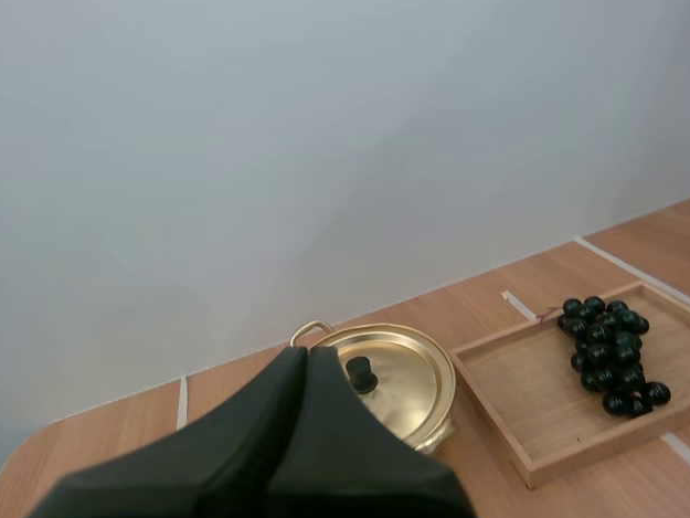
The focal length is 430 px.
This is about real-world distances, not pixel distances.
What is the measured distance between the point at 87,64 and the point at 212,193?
164 millimetres

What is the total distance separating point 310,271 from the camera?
0.561m

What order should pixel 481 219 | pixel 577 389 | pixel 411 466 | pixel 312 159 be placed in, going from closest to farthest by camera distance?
pixel 411 466, pixel 577 389, pixel 312 159, pixel 481 219

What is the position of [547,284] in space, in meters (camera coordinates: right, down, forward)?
(0.275, 0.035, 0.576)

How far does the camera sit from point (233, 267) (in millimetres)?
532

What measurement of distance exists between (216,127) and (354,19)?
18.2 centimetres

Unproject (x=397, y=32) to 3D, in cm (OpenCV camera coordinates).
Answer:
(5.7, -24.2, 45.5)

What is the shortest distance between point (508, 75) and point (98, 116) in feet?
1.486

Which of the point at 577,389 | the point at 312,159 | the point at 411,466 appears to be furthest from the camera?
the point at 312,159

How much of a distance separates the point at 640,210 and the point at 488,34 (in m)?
0.396

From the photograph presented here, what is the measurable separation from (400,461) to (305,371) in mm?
51

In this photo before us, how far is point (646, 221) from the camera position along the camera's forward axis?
25.47 inches

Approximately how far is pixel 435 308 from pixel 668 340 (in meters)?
0.263

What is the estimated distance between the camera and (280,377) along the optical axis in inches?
3.88

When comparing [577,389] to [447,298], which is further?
[447,298]

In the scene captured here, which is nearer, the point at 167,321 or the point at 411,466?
the point at 411,466

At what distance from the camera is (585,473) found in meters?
0.354

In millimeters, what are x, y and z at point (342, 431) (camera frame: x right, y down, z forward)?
(0, 29, 72)

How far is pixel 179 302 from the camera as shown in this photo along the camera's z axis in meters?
0.534

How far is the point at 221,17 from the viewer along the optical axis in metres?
0.409

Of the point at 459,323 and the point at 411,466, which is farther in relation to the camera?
the point at 459,323

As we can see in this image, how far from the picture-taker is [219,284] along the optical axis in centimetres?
53.7

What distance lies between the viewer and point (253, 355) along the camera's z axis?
592 millimetres
